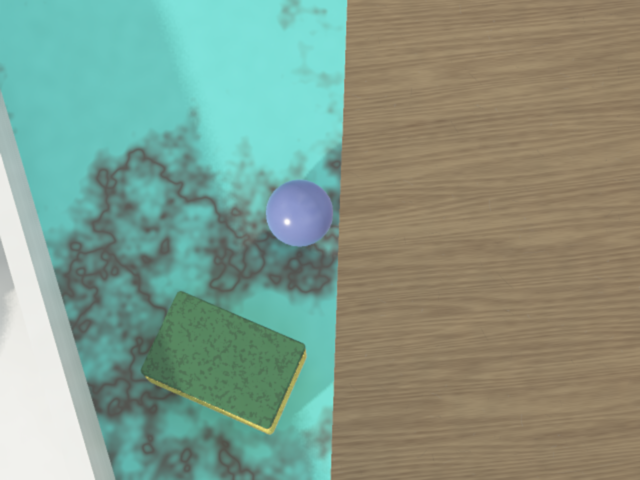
Operator: Of the ball at [299, 212] and the point at [504, 346], which has the smaller depth?
Robot: Of the two, the ball at [299, 212] and the point at [504, 346], the one nearest the camera is the ball at [299, 212].
Operator: Is the sponge at [224, 362] at less than 5 ft from the camera?
Robot: Yes
Operator: What distance separates the point at [346, 227] from the camera?
Robot: The point at [346, 227] sits 5 ft from the camera.
Operator: Which of the point at [559, 272] and the point at [279, 357] is at the front, depth-wise?
Robot: When the point at [559, 272] and the point at [279, 357] are compared by distance to the camera, the closer is the point at [279, 357].
